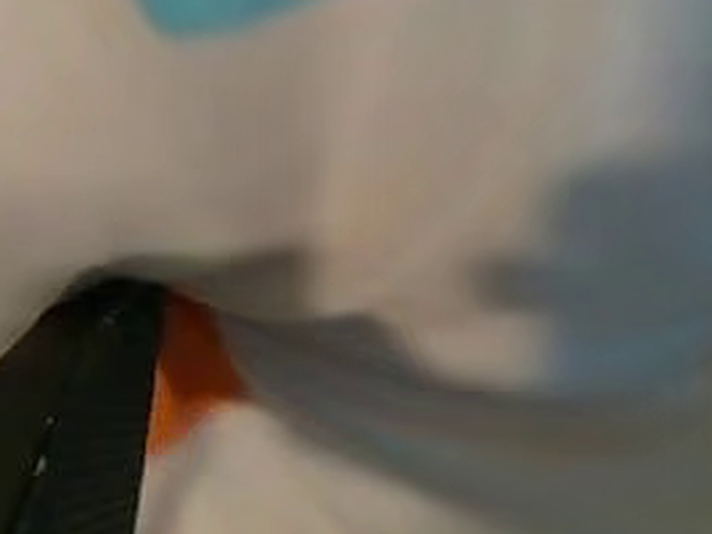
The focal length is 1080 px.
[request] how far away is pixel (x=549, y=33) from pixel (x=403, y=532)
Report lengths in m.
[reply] 0.07m
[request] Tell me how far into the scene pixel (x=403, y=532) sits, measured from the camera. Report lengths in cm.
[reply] 12cm
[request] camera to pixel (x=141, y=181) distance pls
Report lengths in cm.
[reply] 9cm
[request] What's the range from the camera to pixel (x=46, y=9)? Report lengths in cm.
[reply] 7cm
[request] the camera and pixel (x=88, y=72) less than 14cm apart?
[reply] yep
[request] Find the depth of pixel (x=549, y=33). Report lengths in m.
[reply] 0.08m
